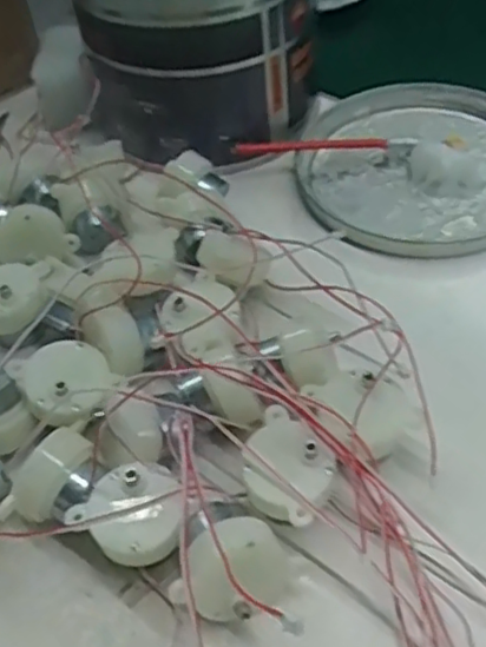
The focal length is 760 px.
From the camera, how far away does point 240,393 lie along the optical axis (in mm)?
284

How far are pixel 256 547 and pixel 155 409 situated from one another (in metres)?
0.062

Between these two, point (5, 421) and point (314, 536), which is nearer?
point (314, 536)

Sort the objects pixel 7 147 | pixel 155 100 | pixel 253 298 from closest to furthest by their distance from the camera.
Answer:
pixel 253 298
pixel 155 100
pixel 7 147

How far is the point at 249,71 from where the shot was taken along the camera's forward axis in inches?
15.34

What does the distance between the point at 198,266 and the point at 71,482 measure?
10.8 cm

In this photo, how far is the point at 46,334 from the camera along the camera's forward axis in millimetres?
314

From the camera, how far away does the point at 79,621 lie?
254 millimetres

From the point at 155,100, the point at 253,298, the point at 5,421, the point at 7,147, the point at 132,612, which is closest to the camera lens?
the point at 132,612

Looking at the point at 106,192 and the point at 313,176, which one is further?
the point at 313,176

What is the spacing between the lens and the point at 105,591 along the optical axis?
0.262 m

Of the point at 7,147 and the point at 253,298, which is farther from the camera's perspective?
the point at 7,147

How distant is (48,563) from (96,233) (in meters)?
0.155

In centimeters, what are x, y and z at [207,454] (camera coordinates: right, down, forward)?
(-1.4, 5.1, 29.7)

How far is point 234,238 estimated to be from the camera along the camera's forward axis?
1.107 feet

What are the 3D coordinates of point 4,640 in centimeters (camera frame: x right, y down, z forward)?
(-7.8, 10.3, 25.3)

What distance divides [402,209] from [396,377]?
137 millimetres

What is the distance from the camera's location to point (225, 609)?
9.62 inches

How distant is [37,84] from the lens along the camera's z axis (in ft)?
1.475

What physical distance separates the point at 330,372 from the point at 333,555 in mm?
64

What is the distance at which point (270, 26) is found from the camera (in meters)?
0.362

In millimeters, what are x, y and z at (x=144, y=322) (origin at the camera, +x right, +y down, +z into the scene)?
(-40, -1, 309)

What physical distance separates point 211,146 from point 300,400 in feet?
0.622
